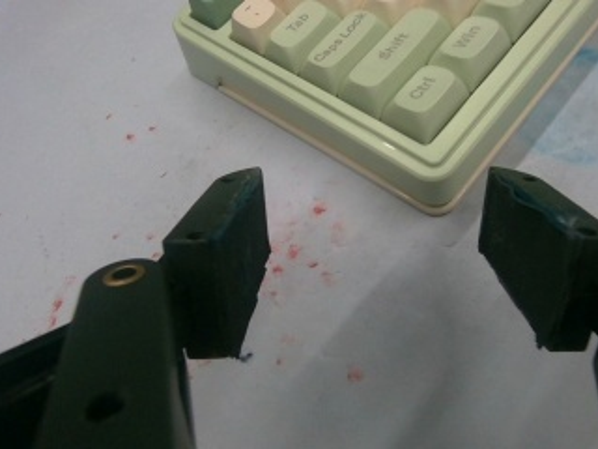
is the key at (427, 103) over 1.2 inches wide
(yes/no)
No.
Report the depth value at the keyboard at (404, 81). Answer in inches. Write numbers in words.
Five inches.
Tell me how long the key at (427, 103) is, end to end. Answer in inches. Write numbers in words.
One inch.
